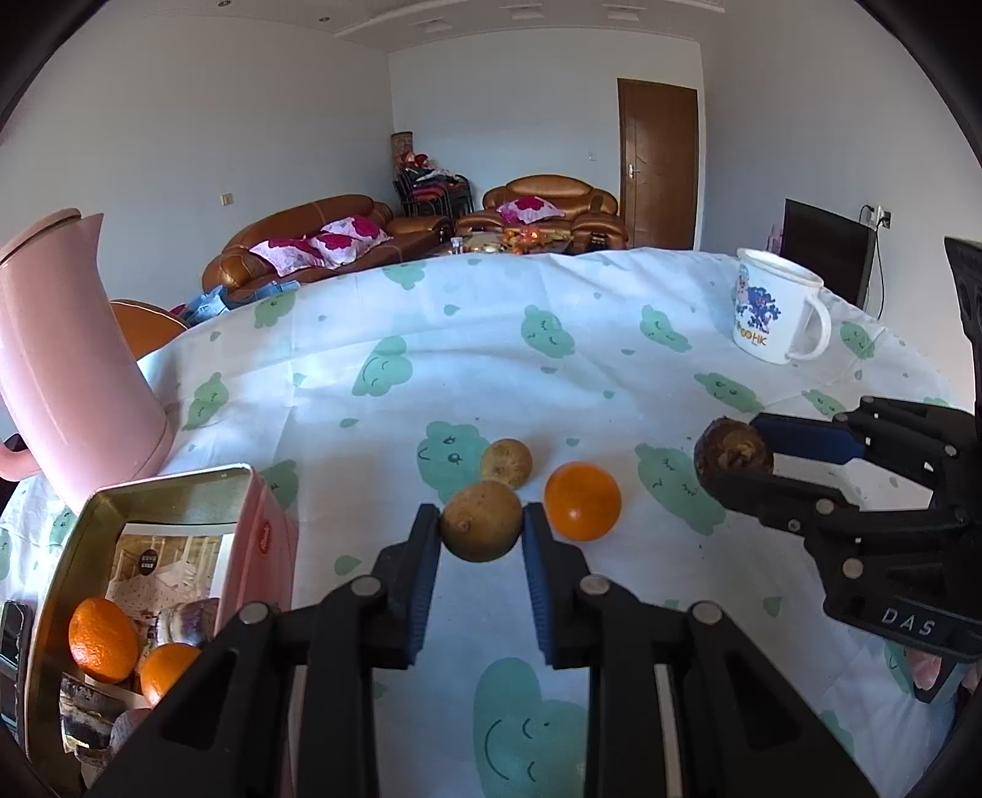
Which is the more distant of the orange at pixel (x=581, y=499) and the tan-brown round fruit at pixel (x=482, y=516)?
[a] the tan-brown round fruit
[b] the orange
[b]
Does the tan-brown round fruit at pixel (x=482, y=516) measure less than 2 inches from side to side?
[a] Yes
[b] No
[a]
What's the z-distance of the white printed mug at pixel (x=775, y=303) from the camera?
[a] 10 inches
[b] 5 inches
[a]
